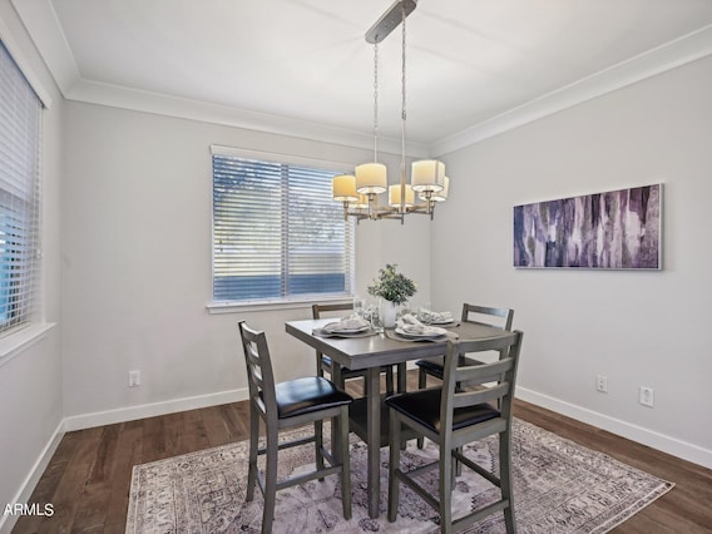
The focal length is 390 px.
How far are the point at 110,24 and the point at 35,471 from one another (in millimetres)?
2614

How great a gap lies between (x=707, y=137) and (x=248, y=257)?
11.6 feet

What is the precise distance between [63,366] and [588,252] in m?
4.10

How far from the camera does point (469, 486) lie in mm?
2181

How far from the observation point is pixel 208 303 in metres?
3.48

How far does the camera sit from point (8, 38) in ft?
6.13

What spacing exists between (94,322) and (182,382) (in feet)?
2.76

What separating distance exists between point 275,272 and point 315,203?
82 centimetres

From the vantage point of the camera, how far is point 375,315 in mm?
2453

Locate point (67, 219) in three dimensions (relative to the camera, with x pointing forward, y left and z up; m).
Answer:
(2.97, 2.18, 0.35)

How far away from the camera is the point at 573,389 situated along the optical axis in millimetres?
3141

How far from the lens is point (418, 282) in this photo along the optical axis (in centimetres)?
459

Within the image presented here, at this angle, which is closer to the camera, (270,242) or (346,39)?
(346,39)

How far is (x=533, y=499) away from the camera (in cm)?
207

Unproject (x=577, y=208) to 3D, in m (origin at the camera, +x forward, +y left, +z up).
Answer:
(3.05, -1.77, 0.47)

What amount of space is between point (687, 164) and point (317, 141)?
119 inches

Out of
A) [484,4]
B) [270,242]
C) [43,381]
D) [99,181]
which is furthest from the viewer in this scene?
[270,242]

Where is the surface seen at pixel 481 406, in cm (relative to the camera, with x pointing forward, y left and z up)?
(187, -61, -68)

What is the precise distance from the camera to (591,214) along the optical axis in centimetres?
296

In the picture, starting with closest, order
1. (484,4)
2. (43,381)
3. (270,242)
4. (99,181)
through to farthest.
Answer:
(484,4) < (43,381) < (99,181) < (270,242)

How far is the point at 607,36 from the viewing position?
7.75 feet

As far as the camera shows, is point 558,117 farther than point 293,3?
Yes

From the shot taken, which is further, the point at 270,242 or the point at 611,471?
the point at 270,242
